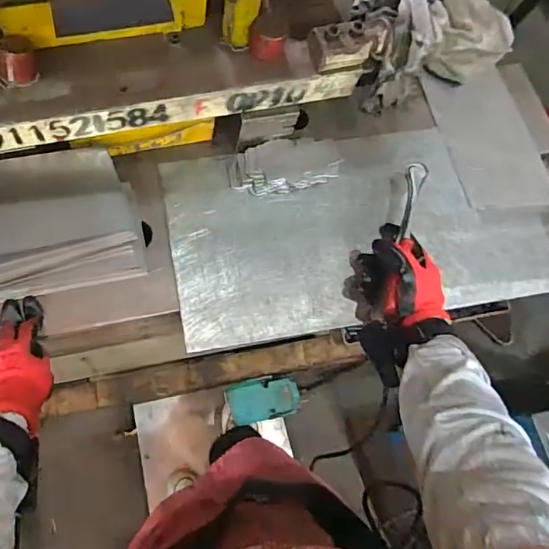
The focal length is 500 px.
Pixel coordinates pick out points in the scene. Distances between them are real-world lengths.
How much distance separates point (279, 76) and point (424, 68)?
11.03 inches

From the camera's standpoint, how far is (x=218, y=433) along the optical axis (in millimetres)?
1369

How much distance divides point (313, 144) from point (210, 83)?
0.183 meters

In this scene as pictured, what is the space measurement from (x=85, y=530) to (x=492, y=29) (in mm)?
1434

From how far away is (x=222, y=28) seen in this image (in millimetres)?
578

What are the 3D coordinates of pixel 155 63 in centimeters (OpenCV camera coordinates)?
(-14.5, -25.2, 56.5)

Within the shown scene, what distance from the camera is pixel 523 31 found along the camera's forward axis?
8.064 ft

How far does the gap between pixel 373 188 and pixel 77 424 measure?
3.435ft

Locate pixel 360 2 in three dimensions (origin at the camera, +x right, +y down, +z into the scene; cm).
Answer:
(12.8, -43.3, 79.9)

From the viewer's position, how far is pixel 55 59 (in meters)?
0.529

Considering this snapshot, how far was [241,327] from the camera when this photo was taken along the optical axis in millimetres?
627

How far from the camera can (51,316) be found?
58.7 cm

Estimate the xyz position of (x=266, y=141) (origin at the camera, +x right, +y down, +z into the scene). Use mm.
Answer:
(-17, -184, 681)

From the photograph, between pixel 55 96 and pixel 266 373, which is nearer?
pixel 55 96

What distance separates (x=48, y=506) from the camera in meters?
1.280

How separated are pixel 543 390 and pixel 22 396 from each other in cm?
187.6

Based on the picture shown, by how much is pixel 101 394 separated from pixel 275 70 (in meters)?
0.992

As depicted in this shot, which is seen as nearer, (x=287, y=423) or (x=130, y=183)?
(x=130, y=183)

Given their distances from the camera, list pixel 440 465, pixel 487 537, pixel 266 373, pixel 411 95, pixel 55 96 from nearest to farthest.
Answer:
pixel 487 537 < pixel 440 465 < pixel 55 96 < pixel 411 95 < pixel 266 373

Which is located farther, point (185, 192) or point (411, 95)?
point (411, 95)

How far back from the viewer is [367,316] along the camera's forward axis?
0.657 metres

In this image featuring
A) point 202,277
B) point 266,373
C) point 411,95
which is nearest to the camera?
point 202,277

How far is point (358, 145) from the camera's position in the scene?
750mm
